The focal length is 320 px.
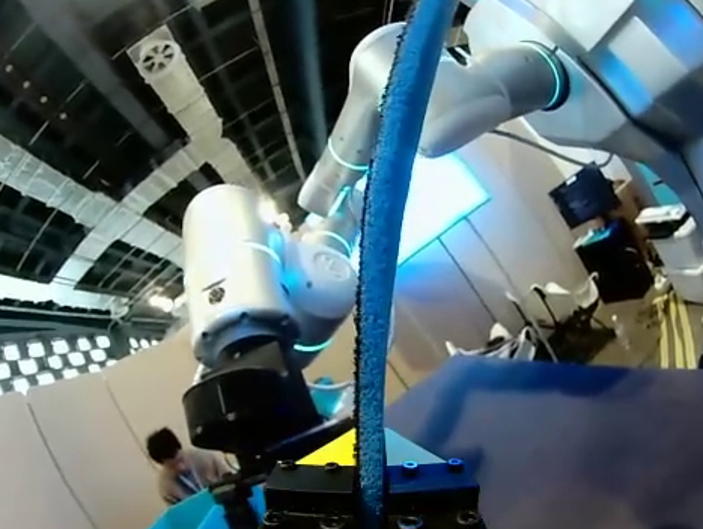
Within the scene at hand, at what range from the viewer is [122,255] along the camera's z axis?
4945mm

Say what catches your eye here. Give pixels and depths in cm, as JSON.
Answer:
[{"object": "insole", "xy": [378, 241], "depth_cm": 6.6}]

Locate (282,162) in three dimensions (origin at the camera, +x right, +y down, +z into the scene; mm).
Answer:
(-1360, -2029, 5950)

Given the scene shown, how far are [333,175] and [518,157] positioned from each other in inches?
91.45

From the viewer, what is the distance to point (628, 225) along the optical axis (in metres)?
1.656

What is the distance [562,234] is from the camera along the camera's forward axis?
2.140 metres

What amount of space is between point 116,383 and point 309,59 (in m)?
4.218

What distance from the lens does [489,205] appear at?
220.9 centimetres

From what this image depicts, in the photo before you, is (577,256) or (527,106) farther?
(577,256)

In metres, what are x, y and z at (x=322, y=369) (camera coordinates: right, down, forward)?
(-0.221, 0.782, 2.287)

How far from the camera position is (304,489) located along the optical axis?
65mm

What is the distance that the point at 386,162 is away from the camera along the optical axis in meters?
0.064

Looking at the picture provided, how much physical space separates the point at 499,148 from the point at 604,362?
181.4 cm

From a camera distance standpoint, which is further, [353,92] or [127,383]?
[127,383]

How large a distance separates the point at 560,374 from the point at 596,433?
0.188 m

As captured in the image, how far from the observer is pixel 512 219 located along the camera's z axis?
7.158ft

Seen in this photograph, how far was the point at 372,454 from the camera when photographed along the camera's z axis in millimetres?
69

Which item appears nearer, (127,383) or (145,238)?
(127,383)
